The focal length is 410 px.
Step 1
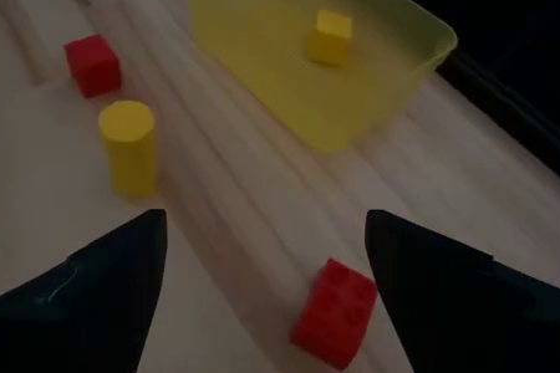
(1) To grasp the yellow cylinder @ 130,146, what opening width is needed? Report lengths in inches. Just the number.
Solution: 1.1
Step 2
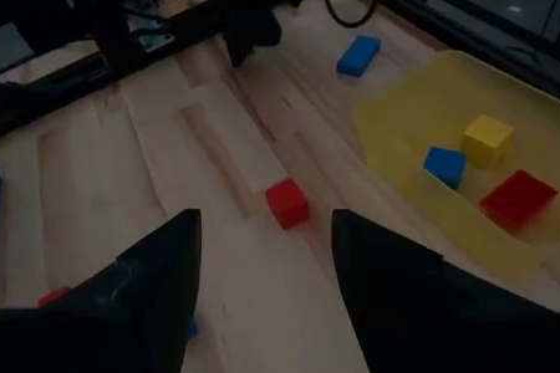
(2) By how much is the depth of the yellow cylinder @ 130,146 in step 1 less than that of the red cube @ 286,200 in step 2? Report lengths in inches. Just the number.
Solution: 6.0
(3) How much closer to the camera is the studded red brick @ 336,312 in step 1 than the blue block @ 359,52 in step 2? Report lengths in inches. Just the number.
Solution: 11.0
